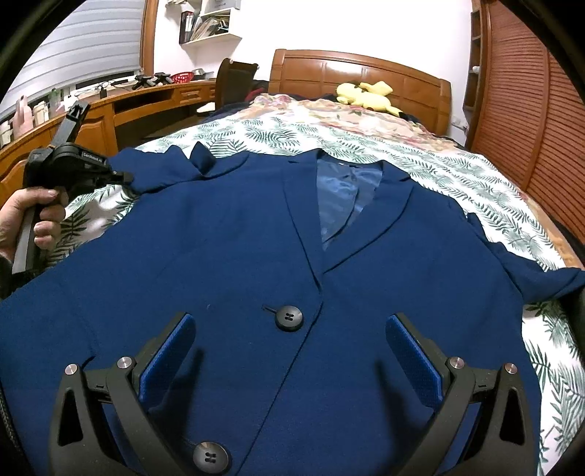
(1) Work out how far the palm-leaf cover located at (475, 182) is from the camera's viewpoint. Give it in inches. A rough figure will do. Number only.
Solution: 18
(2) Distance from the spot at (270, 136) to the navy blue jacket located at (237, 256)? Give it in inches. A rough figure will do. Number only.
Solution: 21
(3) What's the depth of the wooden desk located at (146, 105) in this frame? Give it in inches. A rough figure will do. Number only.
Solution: 38
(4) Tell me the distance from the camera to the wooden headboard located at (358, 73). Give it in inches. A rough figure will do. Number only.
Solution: 49
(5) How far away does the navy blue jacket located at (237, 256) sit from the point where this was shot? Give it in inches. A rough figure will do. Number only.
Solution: 8
